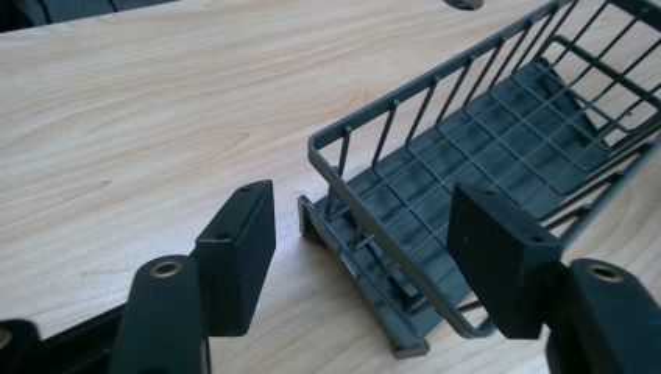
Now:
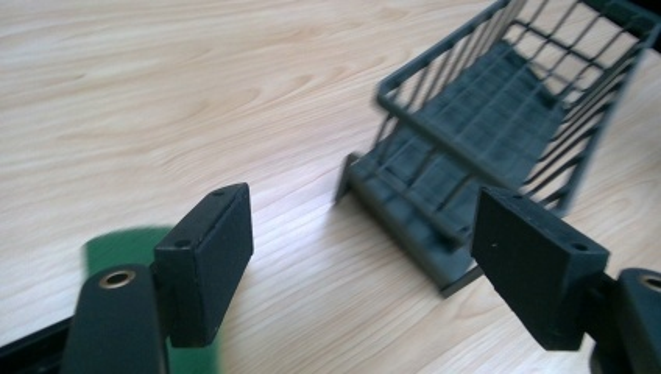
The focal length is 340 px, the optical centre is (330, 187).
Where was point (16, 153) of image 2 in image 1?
[35, 300]
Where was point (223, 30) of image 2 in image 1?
[264, 103]
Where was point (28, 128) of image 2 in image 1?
[50, 262]
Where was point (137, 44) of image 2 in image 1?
[168, 132]
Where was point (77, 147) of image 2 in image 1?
[100, 287]
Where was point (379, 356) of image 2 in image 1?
out of view
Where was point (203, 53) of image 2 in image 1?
[241, 140]
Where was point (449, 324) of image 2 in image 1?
out of view
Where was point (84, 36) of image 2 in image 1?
[111, 125]
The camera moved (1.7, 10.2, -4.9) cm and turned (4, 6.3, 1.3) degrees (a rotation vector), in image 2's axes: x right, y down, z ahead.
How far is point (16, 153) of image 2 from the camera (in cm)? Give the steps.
Same point in image 1: (35, 300)
Lens distortion: small
With the camera's turn undone = (35, 300) rotated by (-4, -6.3, -1.3) degrees = (-45, 350)
Shift in y = 350 - 153 = 197 px
Pixels from centre = 350 - 187 = 163 px
Depth = (focal length × move down - pixels from centre × move ahead) / shift = (340 × 10.2 - 163 × (-4.9)) / 197 = (3468 - (-798.7)) / 197 = 4266.7 / 197 = 21.7 cm
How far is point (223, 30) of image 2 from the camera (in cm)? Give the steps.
Same point in image 1: (264, 103)
Lens distortion: small
With the camera's turn undone = (264, 103) rotated by (-4, -6.3, -1.3) degrees = (224, 128)
Shift in y = 128 - 30 = 98 px
Pixels from centre = 128 - 187 = -59 px
Depth = (focal length × move down - pixels from centre × move ahead) / shift = (340 × 10.2 - (-59) × (-4.9)) / 98 = (3468 - 289.1) / 98 = 3178.9 / 98 = 32.4 cm
